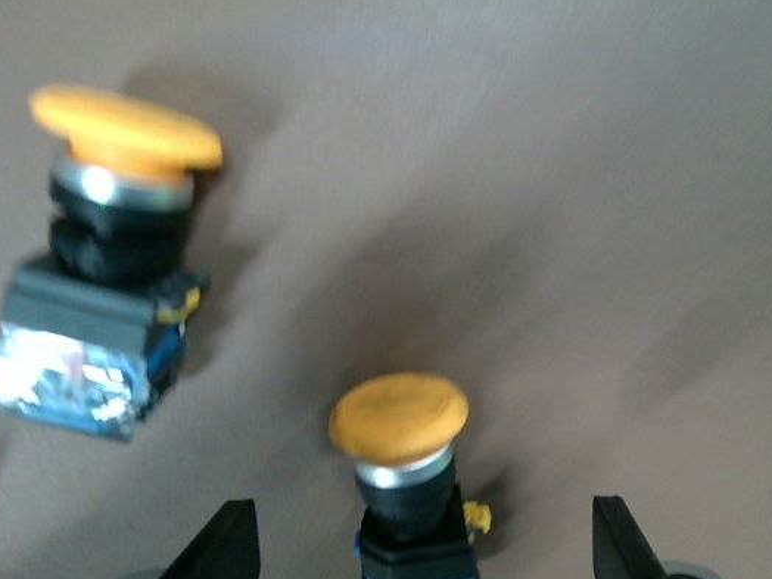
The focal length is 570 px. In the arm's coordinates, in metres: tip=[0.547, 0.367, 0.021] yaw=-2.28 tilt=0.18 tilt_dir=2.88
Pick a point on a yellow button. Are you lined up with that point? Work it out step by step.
Yellow button: pixel (404, 498)
Spot straight below the gripper: (425, 508)
Offset right in the image ~ -0.006 m
Offset up in the image ~ 0.007 m
Image right, in the arm's axes = (cos(yaw), sin(yaw)) = (cos(-2.28), sin(-2.28)) = (-0.651, -0.759)
Image up, in the arm's axes = (-sin(yaw), cos(yaw)) = (0.759, -0.651)
Move = offset right * image right + offset up * image up = -0.006 * (-0.651, -0.759) + 0.007 * (0.759, -0.651) = (0.009, 0.000) m
Goal = tip + move = (0.547, 0.367) + (0.009, 0.000) = (0.556, 0.367) m
Distance to move = sqrt(0.009**2 + 0.000**2) = 0.009 m
Lined up (within 0.02 m)? 0.009 < 0.02, so yes
